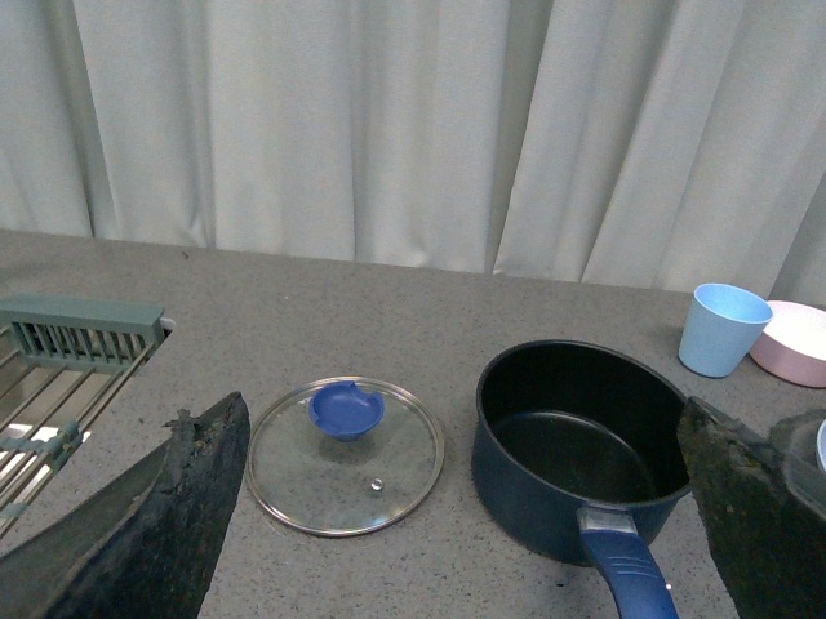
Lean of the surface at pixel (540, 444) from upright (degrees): 88°
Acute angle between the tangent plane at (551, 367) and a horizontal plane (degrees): 89°
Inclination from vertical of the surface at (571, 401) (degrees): 1°
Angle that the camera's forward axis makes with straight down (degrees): 58°
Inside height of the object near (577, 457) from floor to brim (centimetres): 8.1 centimetres
